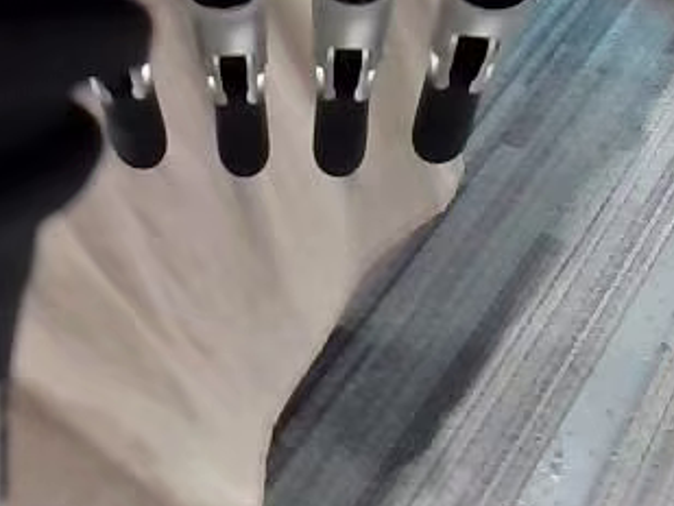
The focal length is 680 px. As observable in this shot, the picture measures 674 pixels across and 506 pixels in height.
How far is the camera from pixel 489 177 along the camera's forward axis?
0.775 m

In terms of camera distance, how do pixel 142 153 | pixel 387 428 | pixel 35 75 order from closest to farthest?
pixel 35 75, pixel 142 153, pixel 387 428

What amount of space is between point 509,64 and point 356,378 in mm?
475

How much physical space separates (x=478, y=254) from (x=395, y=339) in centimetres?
13.1

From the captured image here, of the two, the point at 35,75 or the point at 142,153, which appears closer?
the point at 35,75

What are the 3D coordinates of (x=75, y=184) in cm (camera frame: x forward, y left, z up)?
(6.2, 2.4, 0.6)

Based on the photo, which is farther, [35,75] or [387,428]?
[387,428]

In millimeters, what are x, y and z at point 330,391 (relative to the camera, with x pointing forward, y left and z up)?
(635, 6, -132)

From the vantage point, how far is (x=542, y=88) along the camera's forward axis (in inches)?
33.54

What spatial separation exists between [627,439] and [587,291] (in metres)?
0.154

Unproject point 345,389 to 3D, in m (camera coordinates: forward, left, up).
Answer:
(0.634, -0.008, -0.129)

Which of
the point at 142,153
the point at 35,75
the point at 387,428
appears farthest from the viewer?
the point at 387,428

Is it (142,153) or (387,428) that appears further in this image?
(387,428)

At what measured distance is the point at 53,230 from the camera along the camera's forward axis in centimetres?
23.6

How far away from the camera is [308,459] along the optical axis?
0.596 meters

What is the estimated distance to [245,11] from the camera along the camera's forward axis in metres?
0.142

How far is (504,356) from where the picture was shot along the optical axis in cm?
62.9

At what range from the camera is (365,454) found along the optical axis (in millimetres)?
590

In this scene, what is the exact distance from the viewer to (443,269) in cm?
70.4

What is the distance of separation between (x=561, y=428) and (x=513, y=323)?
0.113 metres

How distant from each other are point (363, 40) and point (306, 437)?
1.676ft

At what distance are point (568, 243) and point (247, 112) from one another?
1.944ft

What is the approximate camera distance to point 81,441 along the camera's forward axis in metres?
0.259
